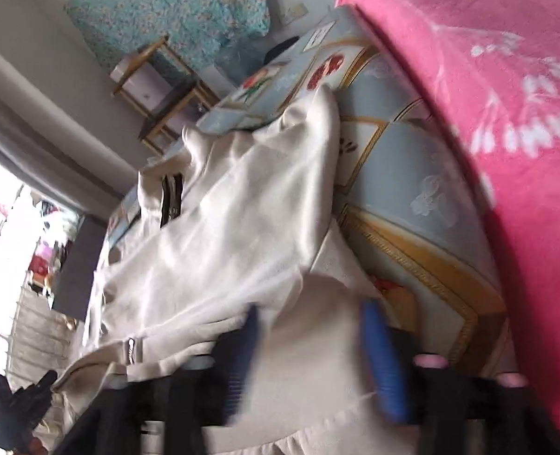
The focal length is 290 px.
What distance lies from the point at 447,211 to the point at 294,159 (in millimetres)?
131

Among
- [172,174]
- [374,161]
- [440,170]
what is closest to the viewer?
[440,170]

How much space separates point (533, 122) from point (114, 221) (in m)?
0.721

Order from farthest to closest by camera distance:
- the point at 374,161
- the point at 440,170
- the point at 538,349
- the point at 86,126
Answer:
1. the point at 86,126
2. the point at 374,161
3. the point at 440,170
4. the point at 538,349

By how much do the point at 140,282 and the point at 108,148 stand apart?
1.518 meters

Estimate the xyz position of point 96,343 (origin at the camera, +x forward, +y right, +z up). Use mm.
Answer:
(317, -262, -156)

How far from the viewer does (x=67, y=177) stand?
1.355 metres

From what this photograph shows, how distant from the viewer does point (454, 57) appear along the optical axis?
0.580 ft

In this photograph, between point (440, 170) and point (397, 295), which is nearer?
point (397, 295)

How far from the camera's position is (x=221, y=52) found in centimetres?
142.4

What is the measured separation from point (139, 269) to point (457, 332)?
13.69 inches

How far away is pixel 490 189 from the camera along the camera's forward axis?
136 mm

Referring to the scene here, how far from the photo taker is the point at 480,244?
0.408ft

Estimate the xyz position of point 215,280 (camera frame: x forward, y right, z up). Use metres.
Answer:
(0.219, -0.051, -0.041)

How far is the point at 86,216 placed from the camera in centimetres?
135.8

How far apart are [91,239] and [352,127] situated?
1598mm

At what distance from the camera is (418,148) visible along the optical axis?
167 millimetres

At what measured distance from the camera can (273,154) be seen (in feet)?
0.822

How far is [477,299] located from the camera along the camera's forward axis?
109mm

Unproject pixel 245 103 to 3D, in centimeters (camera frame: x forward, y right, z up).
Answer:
(43.3, -6.0, 20.1)

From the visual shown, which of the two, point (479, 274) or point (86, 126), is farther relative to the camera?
point (86, 126)

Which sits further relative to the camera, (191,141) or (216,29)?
(216,29)

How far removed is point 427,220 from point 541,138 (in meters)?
0.090
